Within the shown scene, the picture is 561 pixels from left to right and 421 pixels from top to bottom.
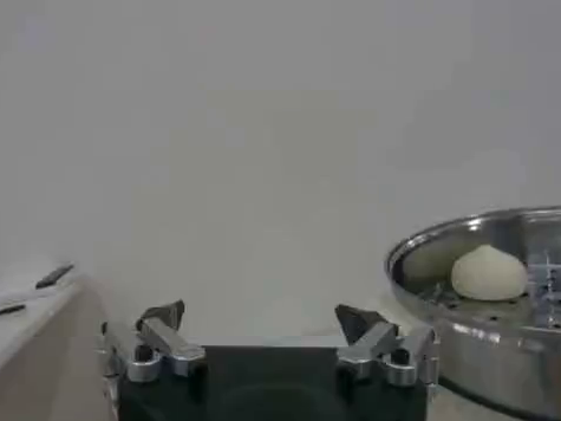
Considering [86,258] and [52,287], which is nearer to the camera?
[52,287]

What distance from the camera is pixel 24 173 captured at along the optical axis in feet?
2.096

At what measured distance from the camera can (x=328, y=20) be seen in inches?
24.82

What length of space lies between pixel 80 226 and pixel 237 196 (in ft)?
0.945

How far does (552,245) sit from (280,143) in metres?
0.396

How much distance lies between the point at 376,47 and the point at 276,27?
6.38 inches

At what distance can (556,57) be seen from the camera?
65.4 cm

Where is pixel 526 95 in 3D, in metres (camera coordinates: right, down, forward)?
(0.391, -0.184, 0.664)

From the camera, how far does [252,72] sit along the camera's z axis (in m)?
0.639

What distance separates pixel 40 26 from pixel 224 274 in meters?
0.520

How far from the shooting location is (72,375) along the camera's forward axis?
0.722m

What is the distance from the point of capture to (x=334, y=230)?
2.301 ft

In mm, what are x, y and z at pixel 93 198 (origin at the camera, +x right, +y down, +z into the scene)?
(-330, -22, 658)

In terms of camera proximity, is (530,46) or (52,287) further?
(530,46)

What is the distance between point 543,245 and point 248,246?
42.3 centimetres

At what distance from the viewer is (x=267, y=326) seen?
28.76 inches

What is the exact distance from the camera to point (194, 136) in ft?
2.141

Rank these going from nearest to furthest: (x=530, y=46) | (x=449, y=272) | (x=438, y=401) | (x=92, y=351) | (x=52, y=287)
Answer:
(x=438, y=401) → (x=449, y=272) → (x=52, y=287) → (x=530, y=46) → (x=92, y=351)

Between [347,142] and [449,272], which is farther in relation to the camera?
[347,142]

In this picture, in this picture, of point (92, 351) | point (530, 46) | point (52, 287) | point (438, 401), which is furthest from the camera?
point (92, 351)

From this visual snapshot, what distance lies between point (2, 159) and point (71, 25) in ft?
0.843

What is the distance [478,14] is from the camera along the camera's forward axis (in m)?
0.635

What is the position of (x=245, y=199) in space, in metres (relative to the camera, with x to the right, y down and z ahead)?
(-0.063, -0.020, 0.680)
